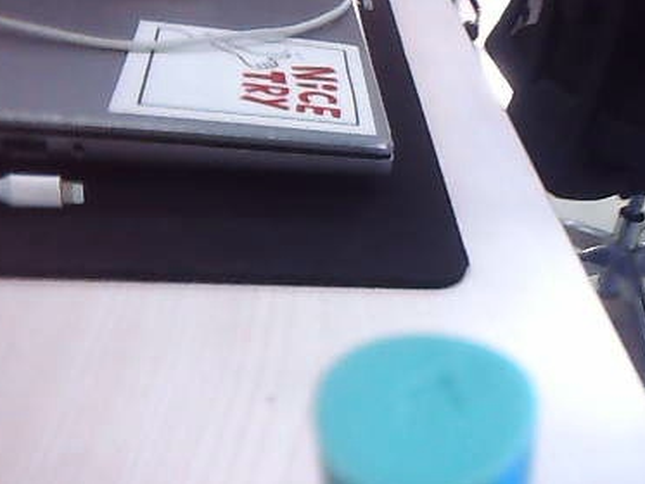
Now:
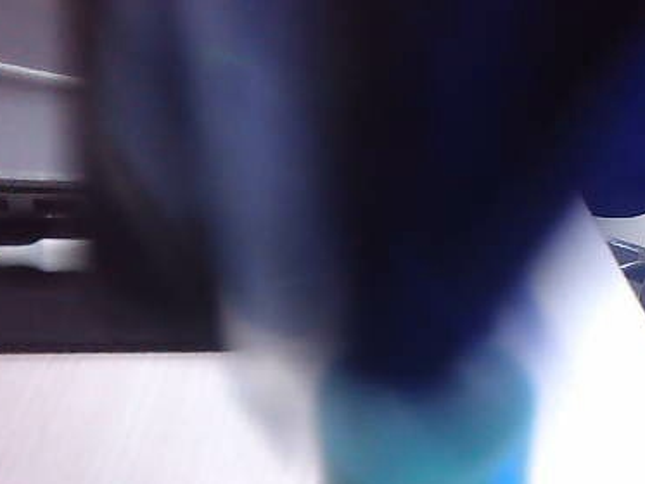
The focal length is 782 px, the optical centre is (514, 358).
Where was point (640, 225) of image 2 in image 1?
[606, 211]
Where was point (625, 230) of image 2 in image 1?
[590, 216]
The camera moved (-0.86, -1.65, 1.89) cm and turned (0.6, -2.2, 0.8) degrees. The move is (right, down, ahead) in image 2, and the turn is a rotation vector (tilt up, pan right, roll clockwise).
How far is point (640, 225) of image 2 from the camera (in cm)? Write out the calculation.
Same point in image 1: (606, 211)
Lens distortion: small
Without the rotation = (606, 211) rotated by (-0.6, 2.2, -0.8) degrees = (634, 217)
Parallax in y = 217 − 225 = -8 px, too small to triangulate
Estimated depth ≈ 141.1 cm
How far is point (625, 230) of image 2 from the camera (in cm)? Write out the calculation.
Same point in image 1: (590, 216)
Lens distortion: small
Without the rotation = (590, 216) rotated by (-0.6, 2.2, -0.8) degrees = (618, 223)
Parallax in x = 618 − 625 = -7 px, too small to triangulate
Estimated depth ≈ 142.2 cm
